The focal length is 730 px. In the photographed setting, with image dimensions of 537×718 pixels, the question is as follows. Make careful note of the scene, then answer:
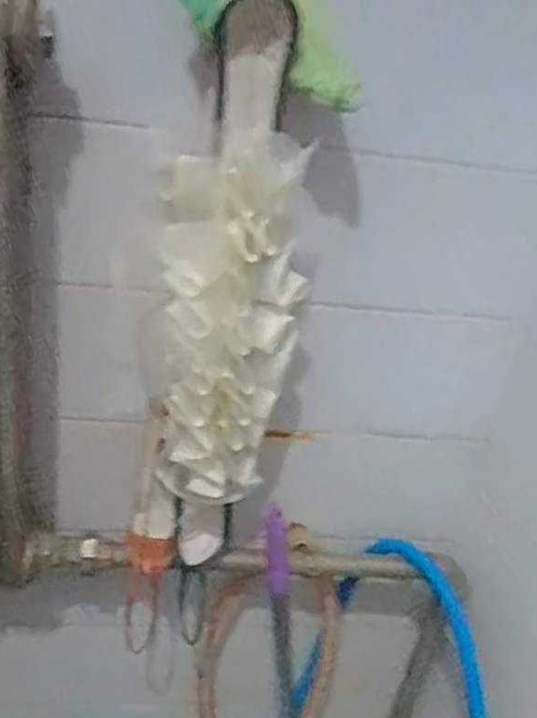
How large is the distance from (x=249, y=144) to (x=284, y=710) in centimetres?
76.2

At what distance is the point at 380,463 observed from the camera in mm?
831

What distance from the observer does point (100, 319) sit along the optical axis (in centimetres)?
67.9

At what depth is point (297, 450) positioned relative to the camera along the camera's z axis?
2.644 ft

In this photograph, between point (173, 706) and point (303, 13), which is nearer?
point (303, 13)

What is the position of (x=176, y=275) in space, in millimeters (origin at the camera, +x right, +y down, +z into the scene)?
(-76, -68, 599)

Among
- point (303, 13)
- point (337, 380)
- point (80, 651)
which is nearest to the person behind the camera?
point (303, 13)

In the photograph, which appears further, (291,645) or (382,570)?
(291,645)

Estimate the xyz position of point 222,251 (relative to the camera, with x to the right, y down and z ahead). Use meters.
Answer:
(-0.039, -0.091, 0.620)

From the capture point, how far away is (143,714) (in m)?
0.955

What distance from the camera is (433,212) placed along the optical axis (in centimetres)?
70.1

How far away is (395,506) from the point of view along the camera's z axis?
2.795 ft

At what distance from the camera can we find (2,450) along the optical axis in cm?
75.0

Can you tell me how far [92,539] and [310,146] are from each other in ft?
1.478

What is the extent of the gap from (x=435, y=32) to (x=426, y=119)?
0.237 feet

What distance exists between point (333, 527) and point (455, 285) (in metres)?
0.313

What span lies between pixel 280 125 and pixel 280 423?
12.78 inches

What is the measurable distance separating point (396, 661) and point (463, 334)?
1.461 feet

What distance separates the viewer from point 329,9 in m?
0.533

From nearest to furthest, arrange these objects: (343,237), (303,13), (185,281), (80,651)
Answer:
(303,13) → (185,281) → (343,237) → (80,651)

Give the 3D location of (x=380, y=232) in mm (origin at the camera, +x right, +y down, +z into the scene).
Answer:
(107, -121, 700)

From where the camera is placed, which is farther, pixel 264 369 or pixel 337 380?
pixel 337 380

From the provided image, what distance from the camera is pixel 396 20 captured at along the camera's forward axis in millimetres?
552
